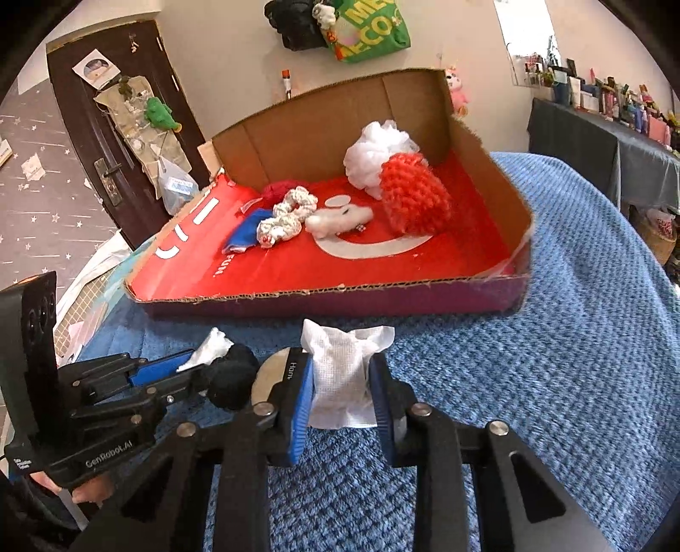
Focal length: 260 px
Prompt: I'd like the distance from the camera to the box at column 331, row 297.
Response: roughly 14.3 cm

Prompt: Work out how far the white wipe at column 340, row 373 is from the camera's viewpoint.
Response: roughly 11.7 cm

Prompt: I want to know how far the white wipe at column 340, row 373 is from the spot at pixel column 489, row 334.
Response: roughly 9.0 cm

Prompt: Which is the far one, the spot at pixel column 477, row 323 or the spot at pixel column 369, row 359?
Response: the spot at pixel column 477, row 323

Prompt: Depth reading at the spot at pixel column 481, row 149?
Response: roughly 14.7 cm

